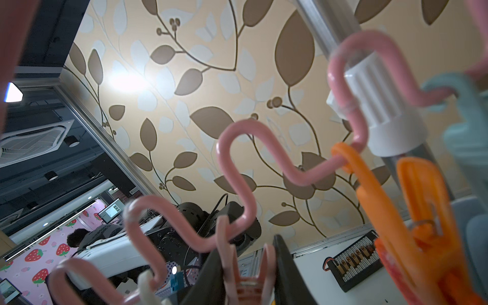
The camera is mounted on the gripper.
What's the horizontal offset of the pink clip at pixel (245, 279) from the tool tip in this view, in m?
0.002 metres left.

